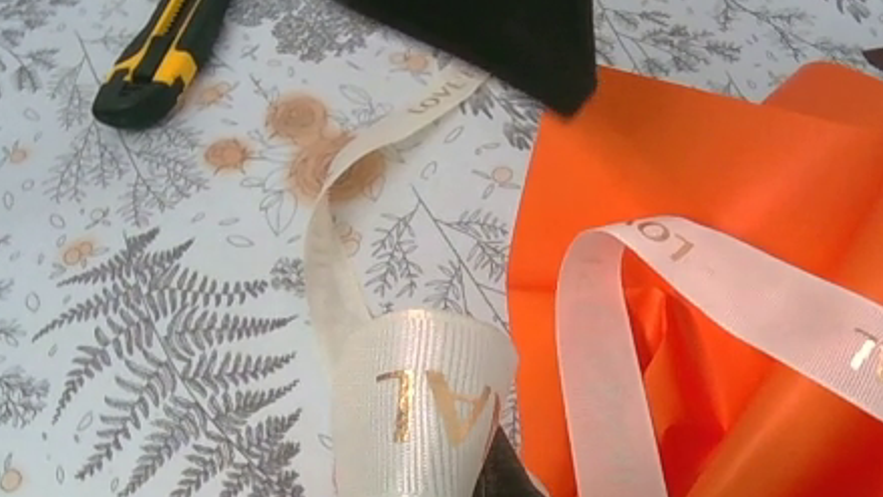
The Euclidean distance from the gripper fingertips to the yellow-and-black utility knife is 33.5 centimetres.
